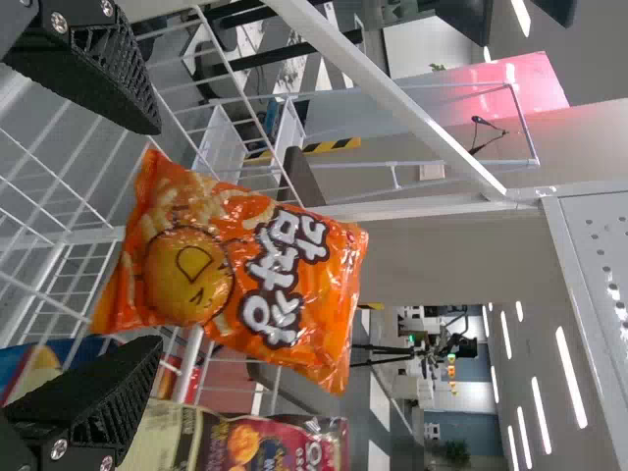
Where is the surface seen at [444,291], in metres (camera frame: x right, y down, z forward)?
(0.687, 0.319, 2.097)

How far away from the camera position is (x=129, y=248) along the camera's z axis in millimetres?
290

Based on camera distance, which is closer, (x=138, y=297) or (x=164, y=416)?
(x=164, y=416)

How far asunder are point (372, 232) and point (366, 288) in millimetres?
486

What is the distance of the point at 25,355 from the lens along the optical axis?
0.238 metres

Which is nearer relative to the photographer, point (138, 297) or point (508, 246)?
point (138, 297)

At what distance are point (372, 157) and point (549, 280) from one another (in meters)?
1.062

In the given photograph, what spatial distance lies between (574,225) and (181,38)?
7.058 feet

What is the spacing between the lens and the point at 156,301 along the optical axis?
29.1cm

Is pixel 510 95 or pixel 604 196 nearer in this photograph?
pixel 604 196

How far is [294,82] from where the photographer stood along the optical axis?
11.192ft

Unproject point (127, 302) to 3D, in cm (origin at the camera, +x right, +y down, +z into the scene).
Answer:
(-14.2, 5.2, 28.6)

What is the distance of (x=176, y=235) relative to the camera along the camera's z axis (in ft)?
0.966

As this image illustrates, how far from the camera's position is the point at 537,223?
1598mm

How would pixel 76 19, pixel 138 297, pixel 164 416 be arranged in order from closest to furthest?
pixel 76 19
pixel 164 416
pixel 138 297

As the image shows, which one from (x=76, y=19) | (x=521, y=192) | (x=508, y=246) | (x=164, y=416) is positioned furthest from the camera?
(x=508, y=246)

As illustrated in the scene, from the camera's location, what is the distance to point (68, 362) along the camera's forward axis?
242 millimetres

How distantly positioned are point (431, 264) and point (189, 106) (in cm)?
148.5

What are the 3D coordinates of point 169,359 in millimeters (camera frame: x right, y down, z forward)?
(-143, 122, 369)

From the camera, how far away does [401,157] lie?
197.3cm

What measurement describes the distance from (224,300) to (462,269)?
5.939 ft

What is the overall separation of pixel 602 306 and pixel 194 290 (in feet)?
1.015

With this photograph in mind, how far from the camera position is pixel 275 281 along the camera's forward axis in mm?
310
